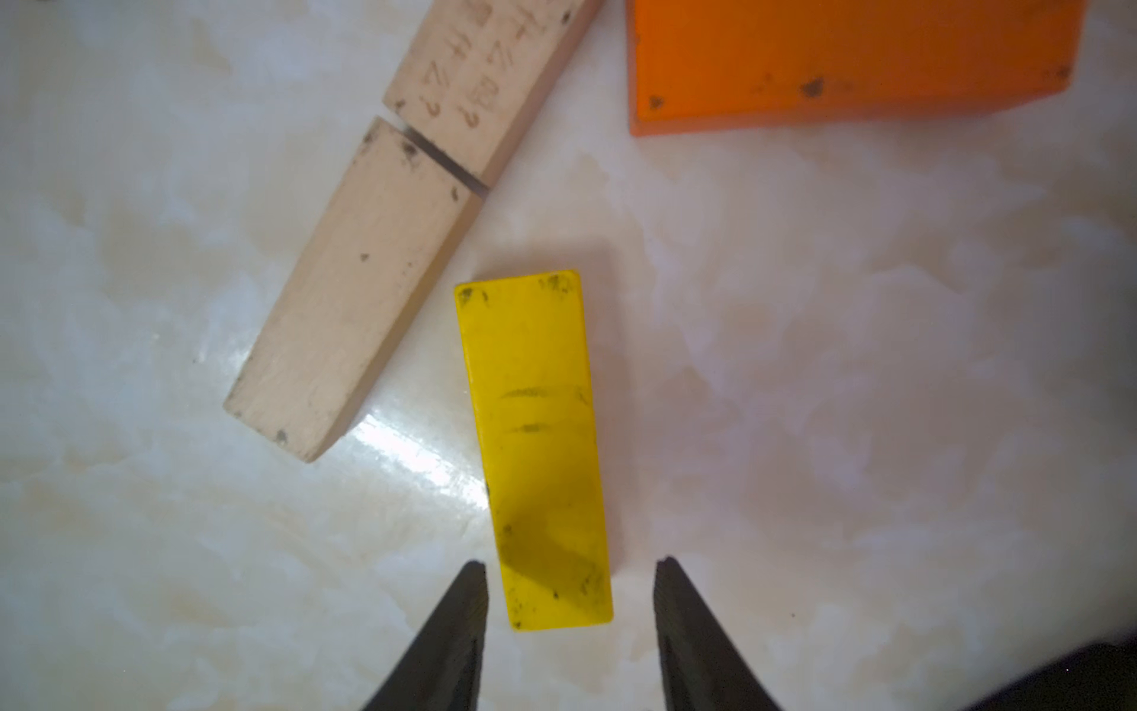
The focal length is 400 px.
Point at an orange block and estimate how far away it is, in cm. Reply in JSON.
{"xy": [848, 54], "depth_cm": 8.2}
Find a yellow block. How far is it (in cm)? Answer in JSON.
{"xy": [532, 431], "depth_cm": 9.2}
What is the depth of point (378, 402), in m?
0.11
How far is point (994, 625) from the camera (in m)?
0.13
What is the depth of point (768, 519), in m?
0.12
